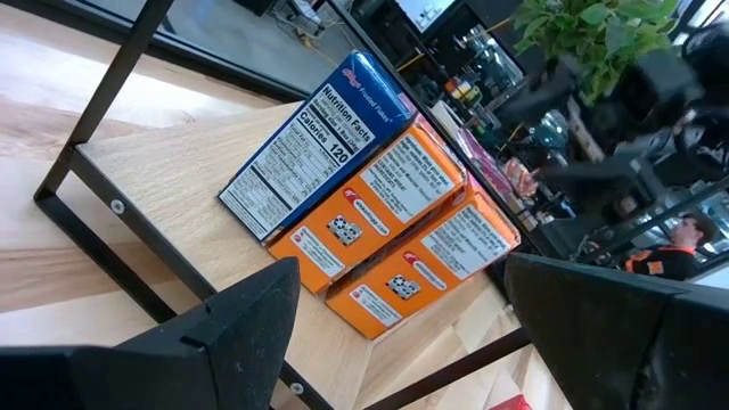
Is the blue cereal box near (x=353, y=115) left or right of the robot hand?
left
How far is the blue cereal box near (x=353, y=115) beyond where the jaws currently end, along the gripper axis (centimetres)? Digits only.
8
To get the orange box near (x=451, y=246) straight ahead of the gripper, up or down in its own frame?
down
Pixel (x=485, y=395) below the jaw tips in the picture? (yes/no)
yes
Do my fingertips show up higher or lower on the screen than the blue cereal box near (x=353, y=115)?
lower
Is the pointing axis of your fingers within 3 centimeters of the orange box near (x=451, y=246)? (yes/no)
no
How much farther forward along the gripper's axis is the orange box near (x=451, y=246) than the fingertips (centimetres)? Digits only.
8
